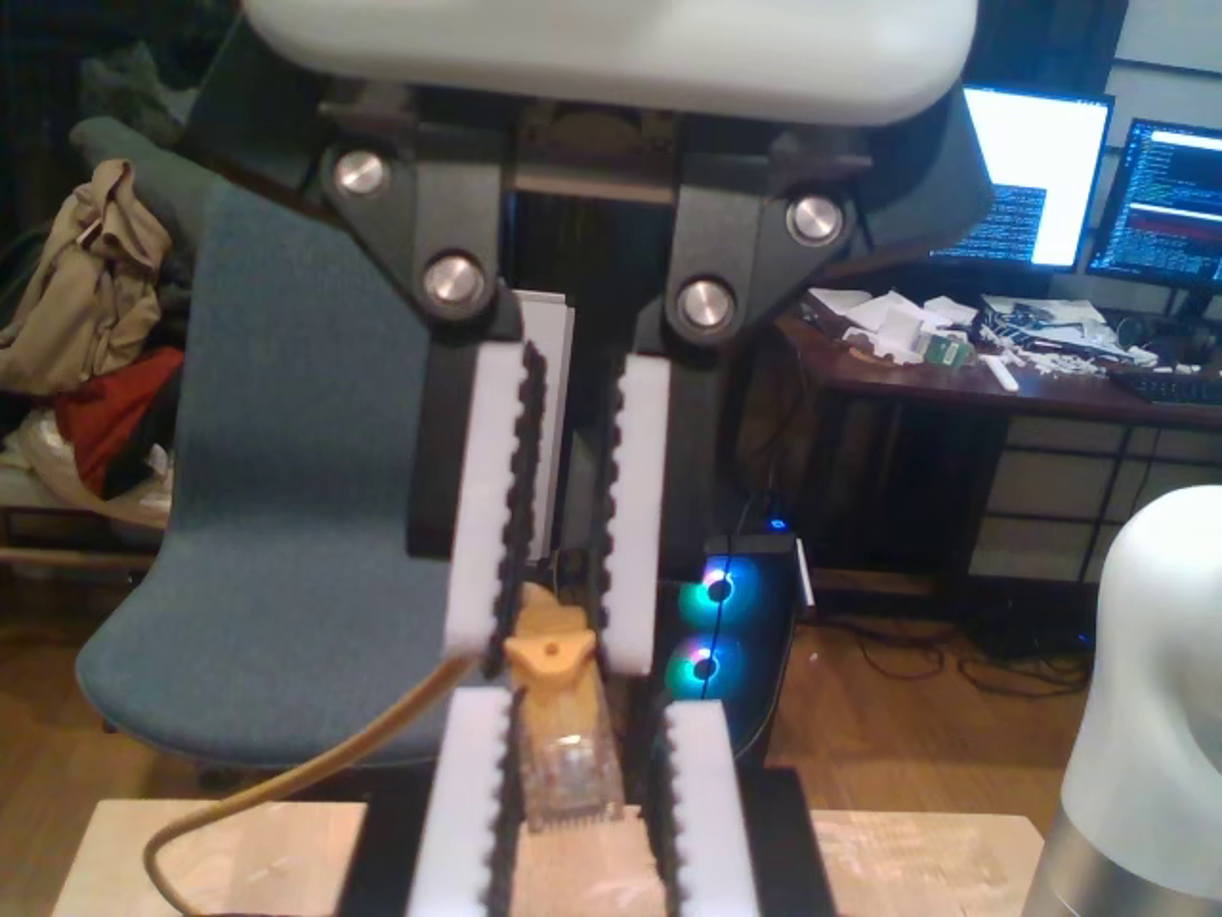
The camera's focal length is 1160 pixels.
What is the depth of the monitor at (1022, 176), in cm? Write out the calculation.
Actual size ≈ 29.4 cm
Opposite edges: (1005, 264), (1039, 94)
Apparent size = √((1039 − 1005)² + (264 − 94)²) = 173 px
Depth = focal length × actual size / apparent size = 1160 × 29.4 / 173 = 197.1 cm
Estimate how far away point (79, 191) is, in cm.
168.1
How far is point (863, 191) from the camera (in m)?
0.153
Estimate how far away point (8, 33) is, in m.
2.266
